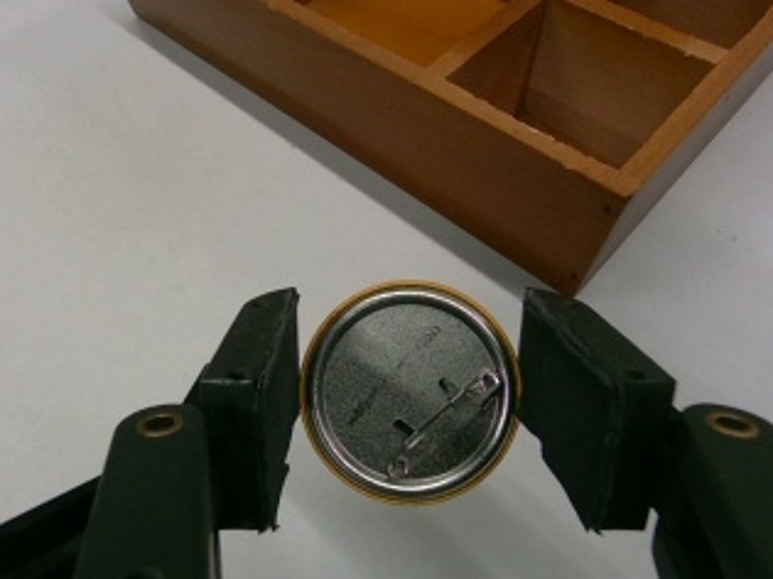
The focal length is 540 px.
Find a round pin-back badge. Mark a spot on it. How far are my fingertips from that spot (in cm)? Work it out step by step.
Where the fingertips would meet: at (404, 325), depth: about 11.2 cm
Round pin-back badge: at (408, 391), depth: about 9.1 cm
Forward = object depth - fingertip depth = 9.1 - 11.2 = -2.1 cm
Right of the fingertips: about -0.1 cm
Down from the fingertips: about 1.0 cm
Distance = sqrt(forward^2 + right^2 + down^2) = sqrt((-2.1)^2 + (-0.1)^2 + 1.0^2) = 2.3 cm
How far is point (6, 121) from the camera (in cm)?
24.1
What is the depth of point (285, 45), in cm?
19.2
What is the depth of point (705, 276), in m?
0.172
